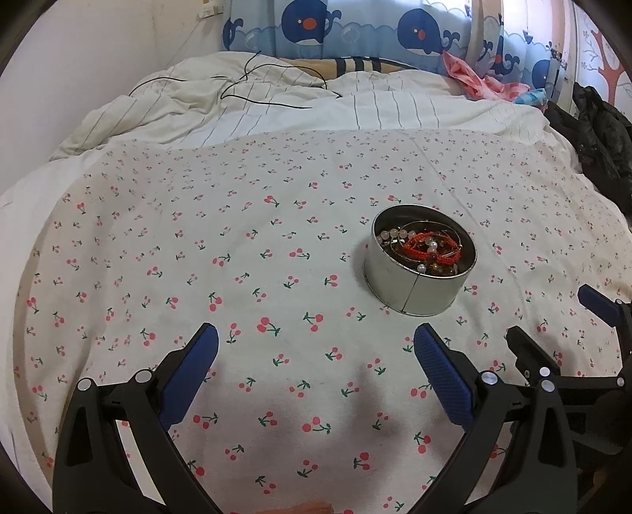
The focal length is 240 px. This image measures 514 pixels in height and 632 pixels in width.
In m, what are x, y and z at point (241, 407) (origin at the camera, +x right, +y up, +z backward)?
(-0.051, -0.106, -0.144)

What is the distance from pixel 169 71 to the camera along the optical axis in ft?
1.64

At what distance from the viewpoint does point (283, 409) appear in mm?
144

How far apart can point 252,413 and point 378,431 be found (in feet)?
0.29

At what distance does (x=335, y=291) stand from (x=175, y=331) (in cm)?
14.7

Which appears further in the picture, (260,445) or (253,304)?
(253,304)

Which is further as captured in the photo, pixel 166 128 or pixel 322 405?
pixel 166 128

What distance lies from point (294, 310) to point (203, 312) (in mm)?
83

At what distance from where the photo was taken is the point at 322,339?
7.03 inches

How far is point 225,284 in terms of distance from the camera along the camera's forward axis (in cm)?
21.5

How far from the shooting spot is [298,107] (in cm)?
54.0

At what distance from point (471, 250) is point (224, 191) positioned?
0.29 m

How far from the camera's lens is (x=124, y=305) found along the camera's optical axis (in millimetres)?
199

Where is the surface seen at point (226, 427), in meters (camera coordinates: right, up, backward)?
(-0.060, -0.118, -0.131)

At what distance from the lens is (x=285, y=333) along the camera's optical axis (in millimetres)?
182

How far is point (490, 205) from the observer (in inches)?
10.82

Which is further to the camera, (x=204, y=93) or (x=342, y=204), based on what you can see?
(x=204, y=93)

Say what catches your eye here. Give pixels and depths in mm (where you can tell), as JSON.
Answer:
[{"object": "striped quilt", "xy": [276, 106], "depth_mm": 552}, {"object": "red braided cord bracelet", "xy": [430, 246]}, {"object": "black cable", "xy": [245, 76]}, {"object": "cherry-printed sheet", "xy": [197, 276], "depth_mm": 220}]
